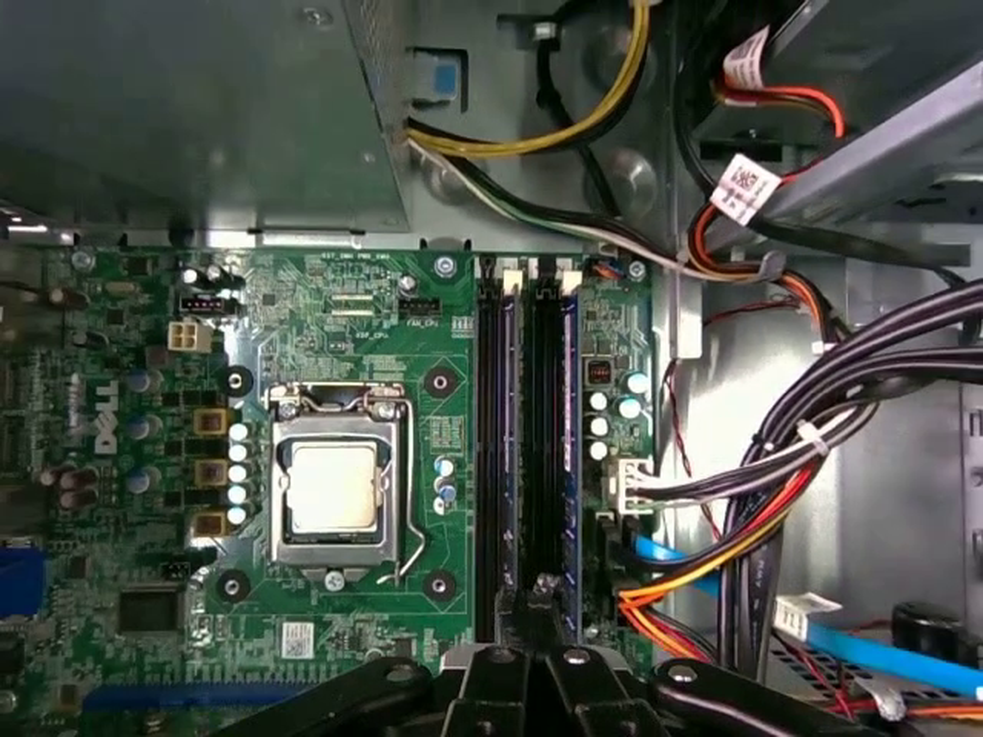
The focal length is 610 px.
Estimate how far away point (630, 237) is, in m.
0.23
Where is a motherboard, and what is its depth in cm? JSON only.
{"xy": [287, 461], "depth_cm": 21.9}
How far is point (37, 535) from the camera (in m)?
0.22
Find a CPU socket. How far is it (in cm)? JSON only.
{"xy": [335, 469], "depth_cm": 21.9}
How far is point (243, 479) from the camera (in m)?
0.22
